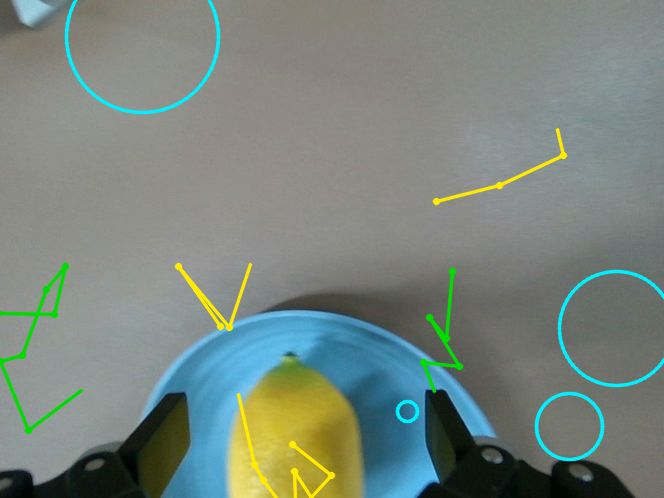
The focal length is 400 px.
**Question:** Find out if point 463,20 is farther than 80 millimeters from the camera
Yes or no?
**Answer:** Yes.

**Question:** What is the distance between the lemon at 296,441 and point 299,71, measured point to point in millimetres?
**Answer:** About 176 millimeters.

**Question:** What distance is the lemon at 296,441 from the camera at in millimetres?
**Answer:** Somewhere near 156 millimeters.

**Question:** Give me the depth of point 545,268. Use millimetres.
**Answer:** The camera is 187 millimeters from point 545,268.

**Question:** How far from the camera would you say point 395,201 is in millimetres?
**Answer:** Somewhere near 201 millimeters.

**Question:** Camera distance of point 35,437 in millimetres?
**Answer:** It's about 259 millimeters away.

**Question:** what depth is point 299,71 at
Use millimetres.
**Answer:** 208 millimeters, roughly.

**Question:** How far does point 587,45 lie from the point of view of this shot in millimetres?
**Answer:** Roughly 178 millimeters.

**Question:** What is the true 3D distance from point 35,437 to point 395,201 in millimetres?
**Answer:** About 274 millimeters.

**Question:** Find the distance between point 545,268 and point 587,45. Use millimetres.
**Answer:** Around 102 millimeters.

